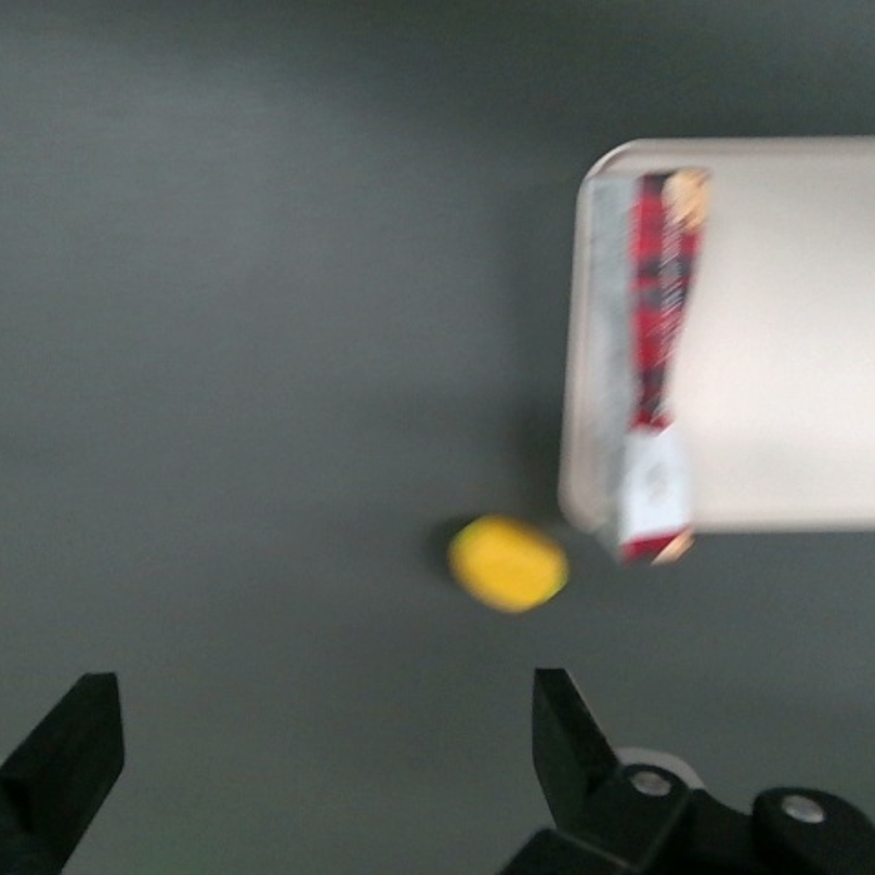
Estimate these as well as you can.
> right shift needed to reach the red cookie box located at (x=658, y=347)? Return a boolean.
True
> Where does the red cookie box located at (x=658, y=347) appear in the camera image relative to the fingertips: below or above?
Above
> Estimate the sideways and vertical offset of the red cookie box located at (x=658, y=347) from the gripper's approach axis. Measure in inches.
Right: 8.0 inches, then up: 2.6 inches
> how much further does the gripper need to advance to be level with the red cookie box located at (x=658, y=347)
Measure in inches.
Approximately 12.5 inches
